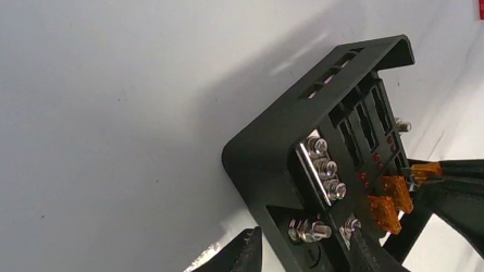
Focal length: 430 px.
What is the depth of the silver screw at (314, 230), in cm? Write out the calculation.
Actual span ≈ 1.6 cm
Edge pixels: (288, 230), (331, 230)
Span in the image = 331 - 288 = 43 px
Distance from the camera = focal length × actual span / span in the image = 430 × 1.6 / 43 = 16.0 cm
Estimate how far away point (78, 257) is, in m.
0.120
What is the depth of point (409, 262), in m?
0.268
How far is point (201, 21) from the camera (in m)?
0.140
